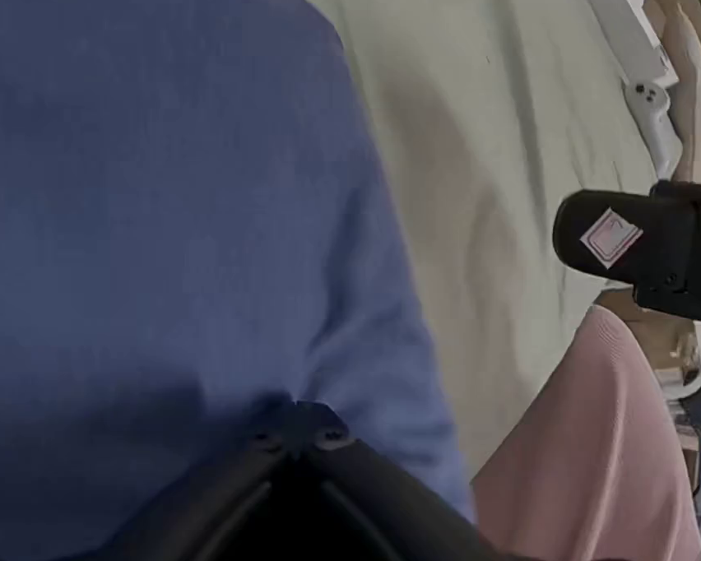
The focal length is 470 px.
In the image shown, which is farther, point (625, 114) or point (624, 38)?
point (624, 38)

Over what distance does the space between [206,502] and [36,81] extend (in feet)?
0.354

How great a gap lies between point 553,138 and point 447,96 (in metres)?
0.122

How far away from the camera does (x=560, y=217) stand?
18.8cm

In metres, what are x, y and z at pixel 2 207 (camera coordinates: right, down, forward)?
(-0.080, -0.015, 0.087)

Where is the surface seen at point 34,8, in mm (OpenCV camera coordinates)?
(-88, -75, 95)

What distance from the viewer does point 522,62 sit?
29.8 cm

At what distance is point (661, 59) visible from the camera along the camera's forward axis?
562 mm

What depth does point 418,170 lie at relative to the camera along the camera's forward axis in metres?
0.191

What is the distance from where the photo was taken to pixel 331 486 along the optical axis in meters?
0.078

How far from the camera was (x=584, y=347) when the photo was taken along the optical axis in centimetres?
26.7

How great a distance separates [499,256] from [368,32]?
121 millimetres

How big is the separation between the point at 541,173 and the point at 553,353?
4.23 inches

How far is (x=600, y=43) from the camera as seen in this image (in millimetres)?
536

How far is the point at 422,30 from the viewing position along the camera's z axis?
223 mm

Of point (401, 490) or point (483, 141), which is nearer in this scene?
point (401, 490)

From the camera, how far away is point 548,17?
0.392 meters

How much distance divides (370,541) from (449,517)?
0.013m

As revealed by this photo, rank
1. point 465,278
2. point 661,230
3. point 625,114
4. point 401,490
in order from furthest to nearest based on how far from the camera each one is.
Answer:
1. point 625,114
2. point 465,278
3. point 661,230
4. point 401,490

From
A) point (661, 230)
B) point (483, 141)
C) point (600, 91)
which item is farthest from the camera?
point (600, 91)

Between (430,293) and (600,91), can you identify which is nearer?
(430,293)

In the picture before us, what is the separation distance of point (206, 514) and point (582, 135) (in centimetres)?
38.5

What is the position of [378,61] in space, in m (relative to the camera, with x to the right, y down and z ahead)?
(0.014, -0.096, 0.191)
